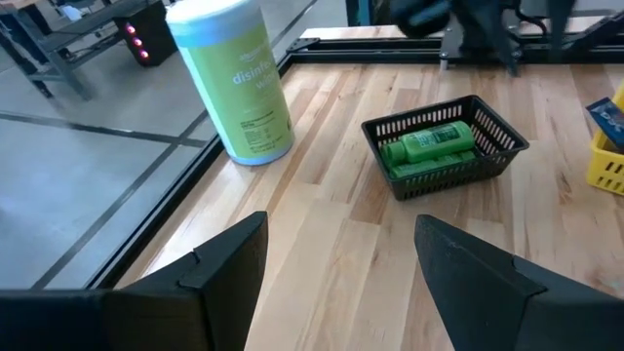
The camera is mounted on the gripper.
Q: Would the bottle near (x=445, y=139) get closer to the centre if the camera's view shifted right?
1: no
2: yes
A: 2
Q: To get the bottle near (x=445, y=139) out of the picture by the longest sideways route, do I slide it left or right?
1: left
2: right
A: 1
